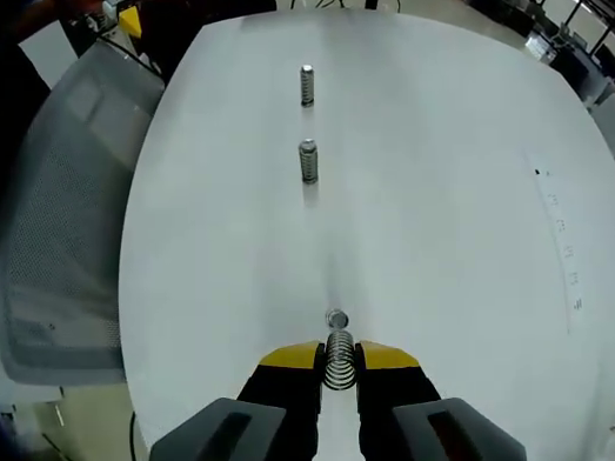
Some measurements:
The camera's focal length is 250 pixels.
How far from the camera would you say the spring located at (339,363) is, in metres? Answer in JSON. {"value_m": 0.102}
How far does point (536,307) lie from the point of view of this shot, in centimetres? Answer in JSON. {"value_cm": 19.2}
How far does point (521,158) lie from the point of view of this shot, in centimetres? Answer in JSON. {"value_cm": 26.0}
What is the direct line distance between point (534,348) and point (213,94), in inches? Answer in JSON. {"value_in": 21.4}
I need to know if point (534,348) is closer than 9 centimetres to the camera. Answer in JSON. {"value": false}
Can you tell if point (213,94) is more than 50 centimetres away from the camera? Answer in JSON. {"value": false}
